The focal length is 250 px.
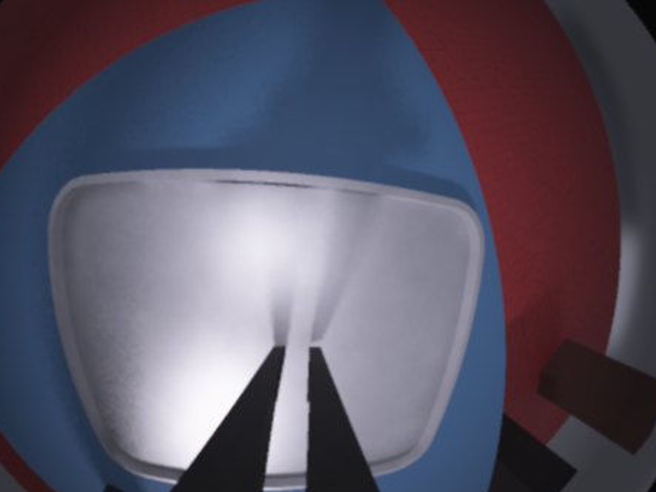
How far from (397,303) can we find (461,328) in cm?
6.6

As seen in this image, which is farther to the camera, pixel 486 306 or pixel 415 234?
pixel 486 306

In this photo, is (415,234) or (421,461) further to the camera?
(421,461)

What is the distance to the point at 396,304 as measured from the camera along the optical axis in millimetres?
161

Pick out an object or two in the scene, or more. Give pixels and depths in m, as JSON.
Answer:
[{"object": "tray", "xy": [252, 286], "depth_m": 0.138}]

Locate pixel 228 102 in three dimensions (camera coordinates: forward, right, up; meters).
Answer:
(0.127, -0.058, 0.087)

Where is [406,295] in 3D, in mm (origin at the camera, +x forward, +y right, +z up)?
(163, 53, -33)

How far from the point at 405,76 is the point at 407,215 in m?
0.107

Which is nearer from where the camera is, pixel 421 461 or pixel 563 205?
pixel 421 461

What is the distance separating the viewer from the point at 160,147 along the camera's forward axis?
119 millimetres

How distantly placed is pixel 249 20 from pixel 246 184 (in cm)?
12.8

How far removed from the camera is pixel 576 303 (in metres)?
1.446

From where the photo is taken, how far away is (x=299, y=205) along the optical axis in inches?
5.53

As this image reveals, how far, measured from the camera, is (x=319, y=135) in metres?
0.143

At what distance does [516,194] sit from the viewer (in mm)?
1060

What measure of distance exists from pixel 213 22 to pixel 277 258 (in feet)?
0.576

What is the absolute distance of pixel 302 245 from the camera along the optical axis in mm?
143

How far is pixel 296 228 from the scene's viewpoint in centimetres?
14.1
